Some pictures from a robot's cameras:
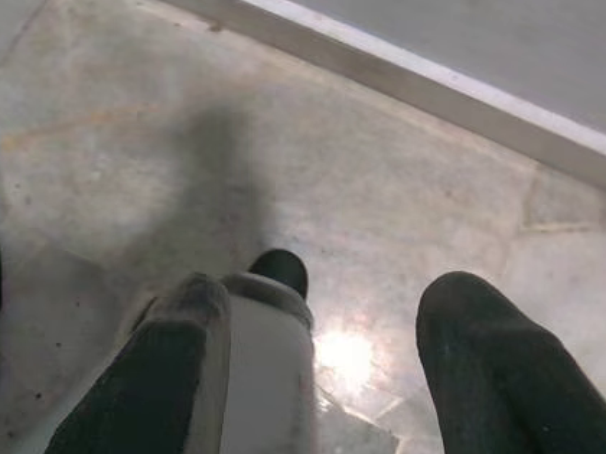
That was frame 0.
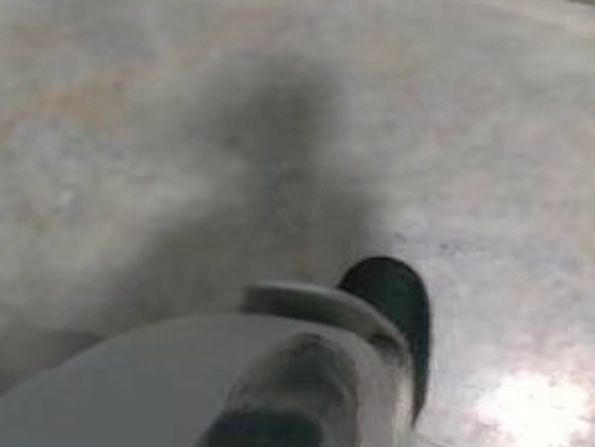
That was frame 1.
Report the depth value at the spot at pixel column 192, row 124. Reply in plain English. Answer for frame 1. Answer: The spot at pixel column 192, row 124 has a depth from the camera of 26.1in.
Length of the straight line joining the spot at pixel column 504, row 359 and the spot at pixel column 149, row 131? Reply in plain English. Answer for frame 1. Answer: The estimated distance from the spot at pixel column 149, row 131 to the spot at pixel column 504, row 359 is 11.5in.
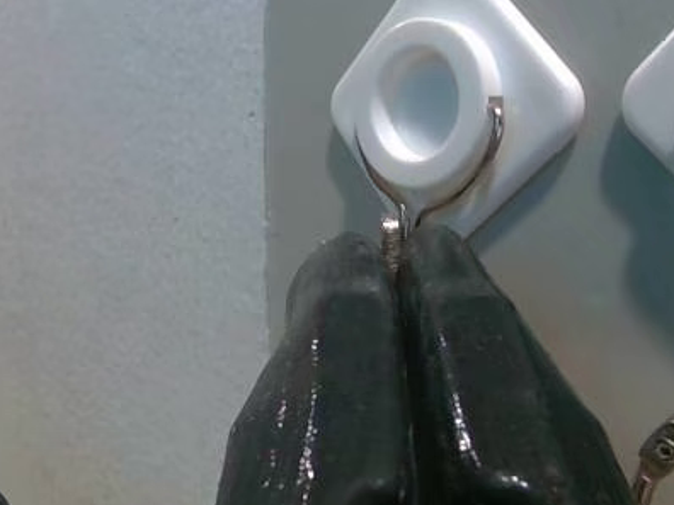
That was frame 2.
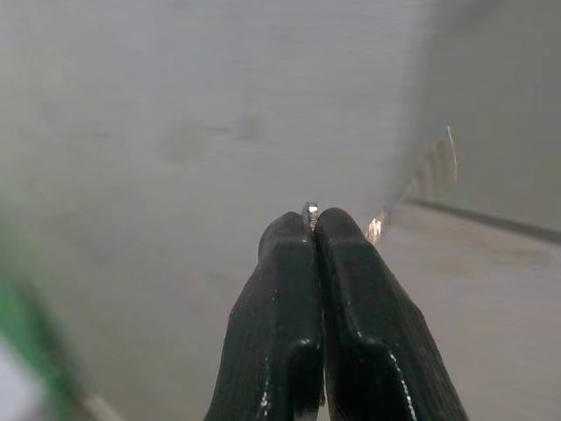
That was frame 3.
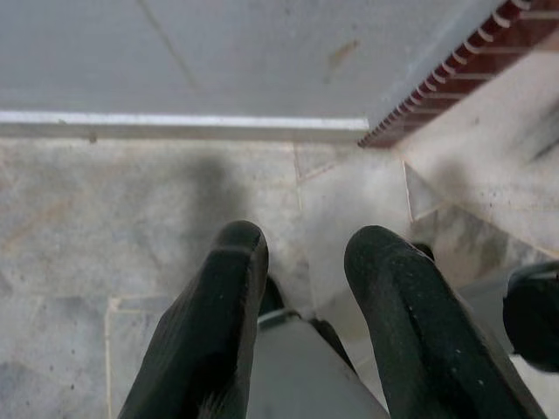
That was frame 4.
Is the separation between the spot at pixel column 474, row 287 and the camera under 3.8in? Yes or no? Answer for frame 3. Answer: No
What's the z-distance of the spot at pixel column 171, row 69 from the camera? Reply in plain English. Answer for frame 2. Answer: The spot at pixel column 171, row 69 has a depth from the camera of 8.1in.
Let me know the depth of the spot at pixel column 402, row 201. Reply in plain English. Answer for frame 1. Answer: From where the picture was taken, the spot at pixel column 402, row 201 is about 25.1in away.
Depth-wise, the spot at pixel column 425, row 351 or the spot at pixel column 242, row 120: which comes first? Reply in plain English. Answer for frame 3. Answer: Between the spot at pixel column 425, row 351 and the spot at pixel column 242, row 120, the one more in the foreground is the spot at pixel column 425, row 351.
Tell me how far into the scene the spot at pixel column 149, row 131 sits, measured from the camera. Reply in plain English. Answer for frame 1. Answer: Measured from the camera, the spot at pixel column 149, row 131 is 26.3in away.
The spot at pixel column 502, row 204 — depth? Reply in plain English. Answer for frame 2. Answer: Looking through the camera, the spot at pixel column 502, row 204 is about 4.6in away.
